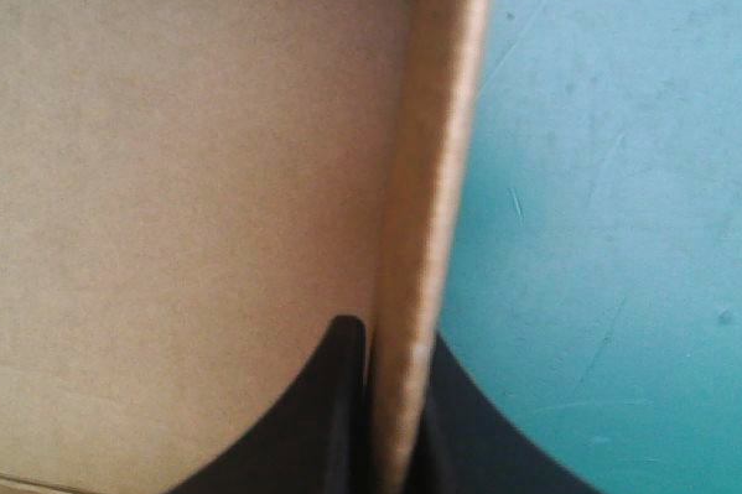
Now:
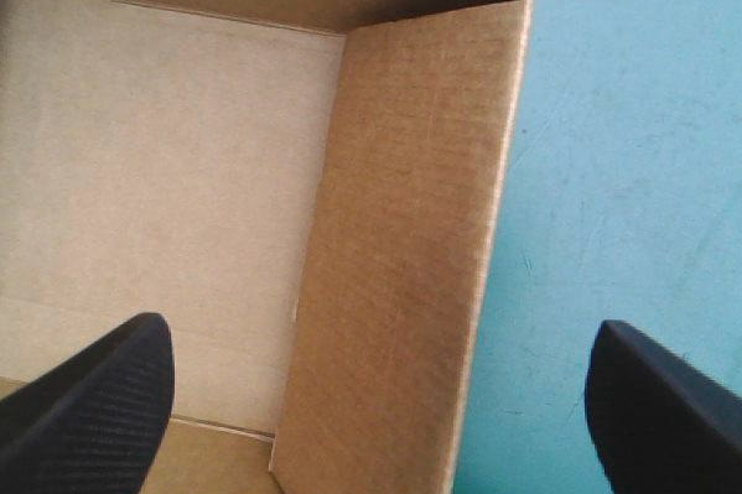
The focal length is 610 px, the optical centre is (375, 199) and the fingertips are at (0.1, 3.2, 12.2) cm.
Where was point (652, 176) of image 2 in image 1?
[692, 74]
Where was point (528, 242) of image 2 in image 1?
[517, 176]
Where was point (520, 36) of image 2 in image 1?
out of view
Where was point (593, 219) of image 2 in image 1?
[609, 140]
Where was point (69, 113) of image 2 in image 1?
out of view
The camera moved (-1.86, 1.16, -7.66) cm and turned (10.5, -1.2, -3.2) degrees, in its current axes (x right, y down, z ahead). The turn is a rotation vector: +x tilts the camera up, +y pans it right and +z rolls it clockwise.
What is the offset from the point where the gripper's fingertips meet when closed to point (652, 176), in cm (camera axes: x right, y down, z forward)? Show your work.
Same point in image 1: (692, 74)
Lens distortion: small
Corrected for the turn = (692, 74) rotated by (-10.5, 1.2, 3.2) degrees = (706, 205)
Disparity in x = 706 - 652 = 54 px
Pixels from centre = 706 - 375 = 331 px
Depth = (focal length × move right - pixels from centre × move ahead) / disparity = (610 × (-1.86) - 331 × (-7.66)) / 54 = (-1134.6 - (-2535.46)) / 54 = 1400.86 / 54 = 25.9 cm
Right of the camera ≈ 11.6 cm
Down from the camera ≈ -1.0 cm
From the fingertips = (right, down, depth) - fingertips = (11.6, -1.0, 25.9) - (0.1, 3.2, 12.2) = (11.5, -4.2, 13.7) cm
Between the fingers? no
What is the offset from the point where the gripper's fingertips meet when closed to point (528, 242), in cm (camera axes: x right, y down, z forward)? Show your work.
Same point in image 1: (517, 176)
Lens distortion: small
Corrected for the turn = (517, 176) rotated by (-10.5, 1.2, 3.2) degrees = (530, 297)
Disparity in y = 297 - 242 = 55 px
Pixels from centre = 297 - 199 = 98 px
Depth = (focal length × move down - pixels from centre × move ahead) / disparity = (610 × 1.16 - 98 × (-7.66)) / 55 = (707.6 - (-750.68)) / 55 = 1458.28 / 55 = 26.5 cm
Right of the camera = (x - centre x) × depth / focal length = (528 - 375) × 26.5 / 610 = 6.6 cm
Down from the camera = (y - centre y) × depth / focal length = (242 - 199) × 26.5 / 610 = 1.9 cm
From the fingertips = (right, down, depth) - fingertips = (6.6, 1.9, 26.5) - (0.1, 3.2, 12.2) = (6.5, -1.3, 14.3) cm
Between the fingers? no
